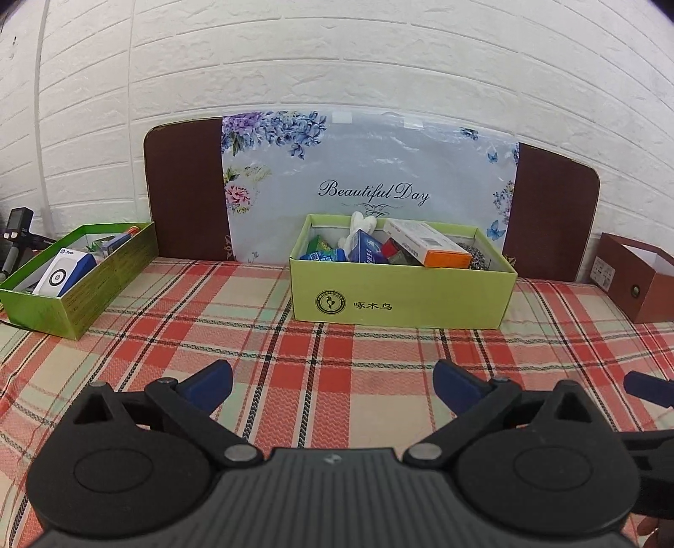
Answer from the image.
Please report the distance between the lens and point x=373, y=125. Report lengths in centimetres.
42.0 centimetres
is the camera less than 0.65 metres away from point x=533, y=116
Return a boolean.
true
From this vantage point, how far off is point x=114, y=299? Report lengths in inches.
16.2 inches
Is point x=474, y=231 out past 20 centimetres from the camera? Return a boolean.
true
